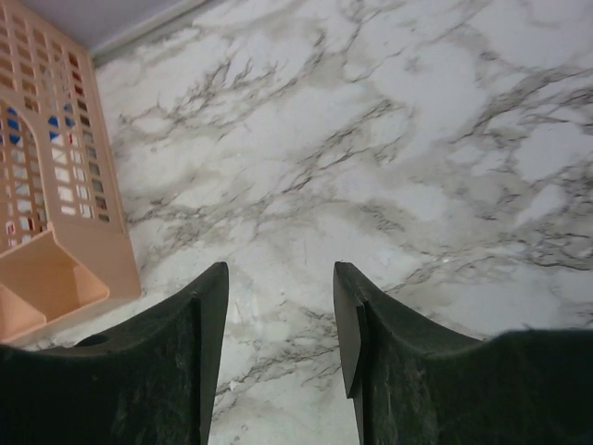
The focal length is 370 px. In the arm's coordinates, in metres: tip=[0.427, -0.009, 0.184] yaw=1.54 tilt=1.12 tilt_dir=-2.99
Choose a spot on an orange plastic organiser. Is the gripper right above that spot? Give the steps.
Orange plastic organiser: pixel (81, 254)
Where the gripper would land: (355, 284)
Offset right in the picture ≈ -0.231 m
Offset up in the picture ≈ 0.028 m
Picture right, in the arm's axes = (cos(yaw), sin(yaw)) = (cos(1.54), sin(1.54)) = (0.031, 1.000)
Picture up, in the arm's axes = (-sin(yaw), cos(yaw)) = (-1.000, 0.031)
Move = offset right * picture right + offset up * picture up = -0.231 * (0.031, 1.000) + 0.028 * (-1.000, 0.031) = (-0.035, -0.230) m
Goal = tip + move = (0.427, -0.009) + (-0.035, -0.230) = (0.392, -0.239) m
Length of the move = sqrt((-0.035)^2 + (-0.230)^2) = 0.233 m
Lined up (within 0.02 m)? 0.233 >= 0.02, so no
